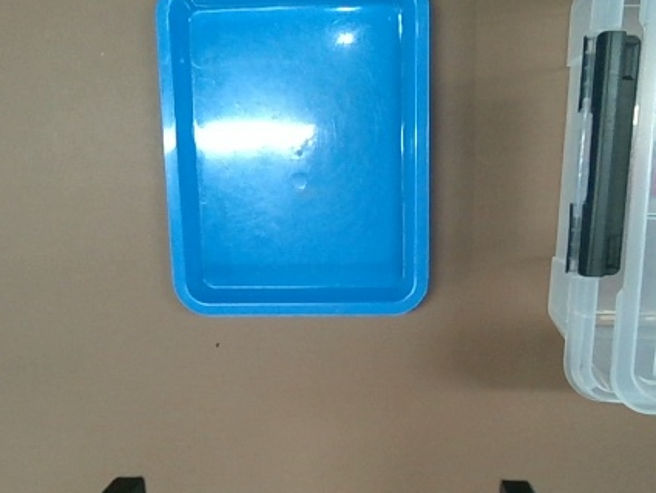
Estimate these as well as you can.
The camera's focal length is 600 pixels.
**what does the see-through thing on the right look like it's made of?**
clear plastic

**Let me know the depth of the blue tray at pixel (x=297, y=297).**
Approx. 63.0 cm

**Looking at this photo, what's the depth of pixel (x=47, y=453)?**
Approx. 68.9 cm

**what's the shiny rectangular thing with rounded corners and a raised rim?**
it's a shallow blue tray with nothing in it.

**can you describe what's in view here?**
an empty blue tray sits on a plain brown surface near the top of the view. to the right is part of a clear plastic container with a black latch, and two dark tips poke in at the bottom edge, probably the gripper's.

